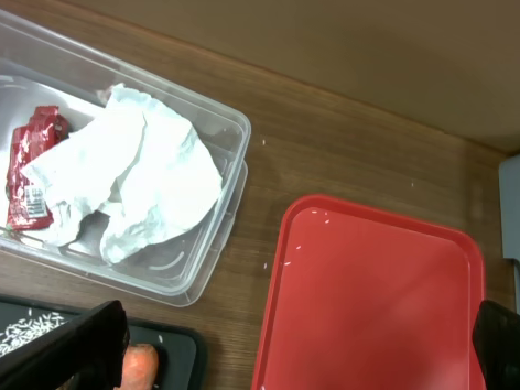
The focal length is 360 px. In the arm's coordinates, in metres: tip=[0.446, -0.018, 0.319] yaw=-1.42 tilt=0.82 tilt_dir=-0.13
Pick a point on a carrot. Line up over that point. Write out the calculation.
Carrot: pixel (140, 367)
Going straight down, the gripper lands at: (214, 312)
Gap right in the image ≈ -0.064 m
Gap up in the image ≈ -0.050 m
Image right, in the arm's axes = (cos(yaw), sin(yaw)) = (cos(-1.42), sin(-1.42)) = (0.150, -0.989)
Image up, in the arm's axes = (-sin(yaw), cos(yaw)) = (0.989, 0.150)
Move = gap right × image right + gap up × image up = -0.064 × (0.150, -0.989) + (-0.050) × (0.989, 0.150) = (-0.059, 0.056) m
New position = tip + move = (0.446, -0.018) + (-0.059, 0.056) = (0.387, 0.038) m
Distance to move = √((-0.059)² + 0.056²) = 0.081 m
Lined up before the move (within 0.02 m)? 0.081 ≥ 0.02, so no
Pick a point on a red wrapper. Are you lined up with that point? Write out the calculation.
Red wrapper: pixel (36, 136)
Going straight down, the gripper lands at: (214, 312)
Gap right in the image ≈ -0.195 m
Gap up in the image ≈ 0.167 m
Image right, in the arm's axes = (cos(yaw), sin(yaw)) = (cos(-1.42), sin(-1.42)) = (0.150, -0.989)
Image up, in the arm's axes = (-sin(yaw), cos(yaw)) = (0.989, 0.150)
Move = gap right × image right + gap up × image up = -0.195 × (0.150, -0.989) + 0.167 × (0.989, 0.150) = (0.136, 0.218) m
New position = tip + move = (0.446, -0.018) + (0.136, 0.218) = (0.582, 0.200) m
Distance to move = √(0.136² + 0.218²) = 0.257 m
Lined up (within 0.02 m)? 0.257 ≥ 0.02, so no
